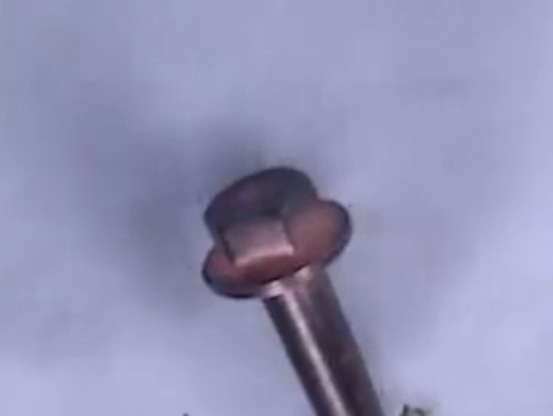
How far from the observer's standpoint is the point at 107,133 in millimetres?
126

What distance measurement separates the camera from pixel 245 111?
0.124 metres

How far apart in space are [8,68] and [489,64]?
0.065 meters

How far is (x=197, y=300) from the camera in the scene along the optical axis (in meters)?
0.135

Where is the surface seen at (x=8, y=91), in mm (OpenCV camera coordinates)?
(-37, -16, 125)

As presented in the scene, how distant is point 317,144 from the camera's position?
12.6cm

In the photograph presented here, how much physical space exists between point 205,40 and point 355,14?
0.020 metres

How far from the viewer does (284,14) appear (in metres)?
0.120

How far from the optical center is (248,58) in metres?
0.122

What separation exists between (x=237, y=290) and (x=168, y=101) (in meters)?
0.028

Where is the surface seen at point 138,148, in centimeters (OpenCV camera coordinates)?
(-2.0, -0.8, 12.7)

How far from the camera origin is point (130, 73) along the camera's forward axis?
124 mm

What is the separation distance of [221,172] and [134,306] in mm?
26

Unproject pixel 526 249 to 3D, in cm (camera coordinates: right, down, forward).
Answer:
(3.6, 0.6, 12.9)

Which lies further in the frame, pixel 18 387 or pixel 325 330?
pixel 18 387

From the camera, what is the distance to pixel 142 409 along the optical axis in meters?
0.141

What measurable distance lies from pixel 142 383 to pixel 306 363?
33 millimetres

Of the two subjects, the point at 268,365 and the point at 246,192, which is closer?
the point at 246,192

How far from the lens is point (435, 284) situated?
0.432 feet

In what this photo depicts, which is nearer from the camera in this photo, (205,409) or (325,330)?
(325,330)

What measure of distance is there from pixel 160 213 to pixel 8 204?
0.022 m
